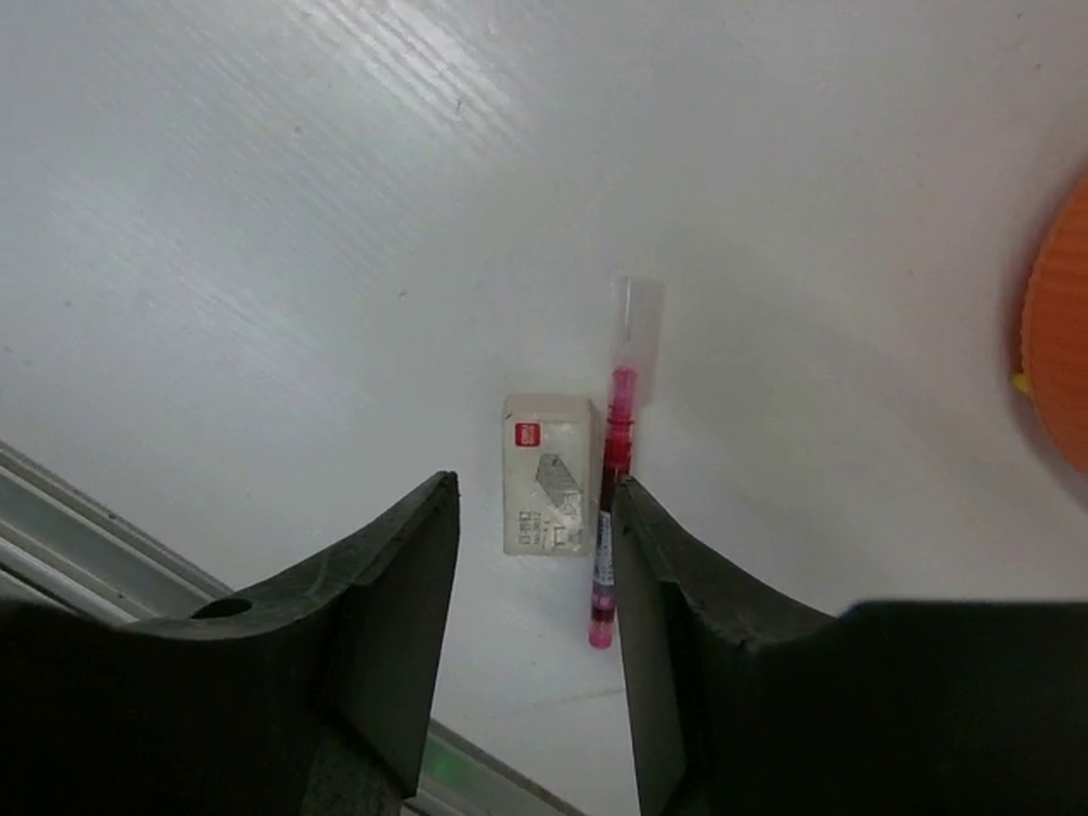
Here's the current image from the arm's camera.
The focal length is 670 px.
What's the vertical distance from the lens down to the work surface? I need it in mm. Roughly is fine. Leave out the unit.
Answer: 224
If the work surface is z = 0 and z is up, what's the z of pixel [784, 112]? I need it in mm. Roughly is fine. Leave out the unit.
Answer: 0
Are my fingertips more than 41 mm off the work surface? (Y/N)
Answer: Y
